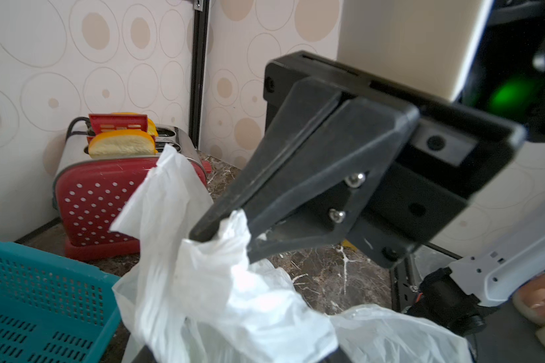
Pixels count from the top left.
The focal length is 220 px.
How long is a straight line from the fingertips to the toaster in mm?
The toaster is located 345 millimeters from the end effector's fingertips.
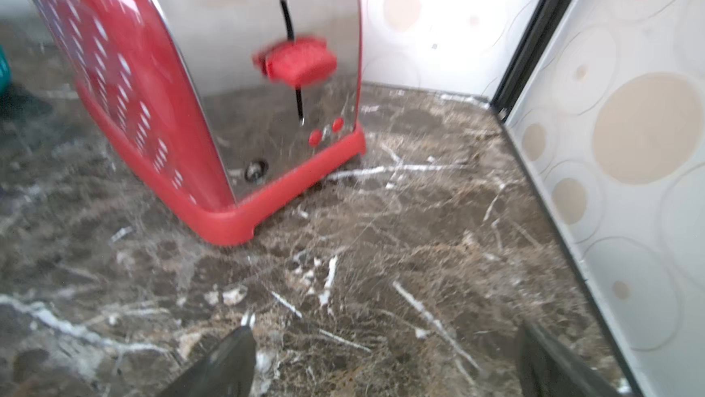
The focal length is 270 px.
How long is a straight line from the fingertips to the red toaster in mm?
The red toaster is located 157 millimeters from the end effector's fingertips.
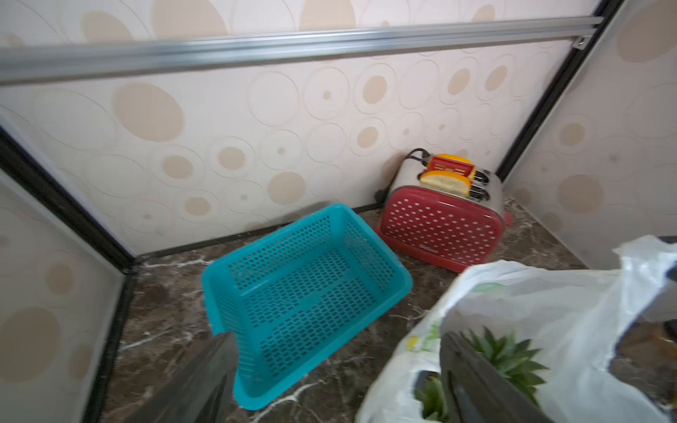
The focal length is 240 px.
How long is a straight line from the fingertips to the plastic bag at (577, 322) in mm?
The plastic bag is located 298 millimeters from the end effector's fingertips.
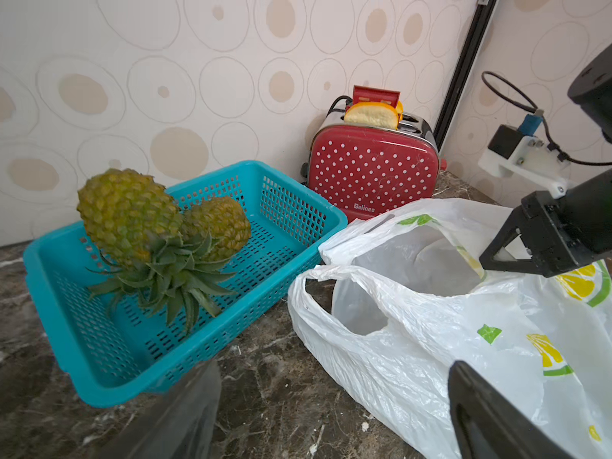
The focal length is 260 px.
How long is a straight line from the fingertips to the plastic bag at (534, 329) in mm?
The plastic bag is located 297 millimeters from the end effector's fingertips.
